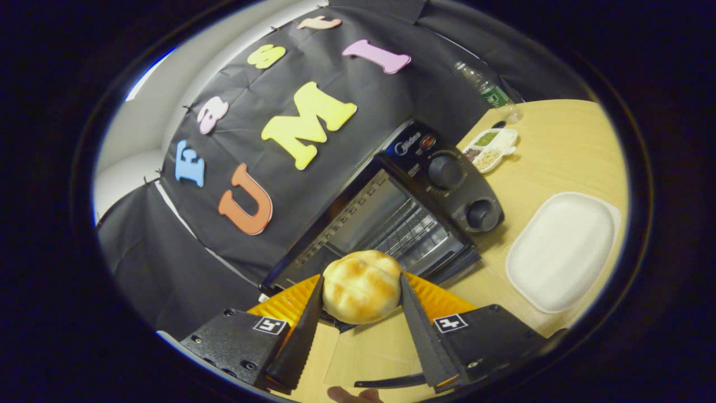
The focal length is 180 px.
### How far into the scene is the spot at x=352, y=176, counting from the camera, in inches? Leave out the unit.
6.5

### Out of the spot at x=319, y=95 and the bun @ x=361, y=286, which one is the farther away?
spot at x=319, y=95

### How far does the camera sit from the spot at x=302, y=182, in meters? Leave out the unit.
0.671

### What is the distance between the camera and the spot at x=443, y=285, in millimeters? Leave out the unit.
222

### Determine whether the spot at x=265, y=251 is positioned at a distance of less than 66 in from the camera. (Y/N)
Y

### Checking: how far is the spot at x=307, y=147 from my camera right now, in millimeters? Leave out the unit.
639

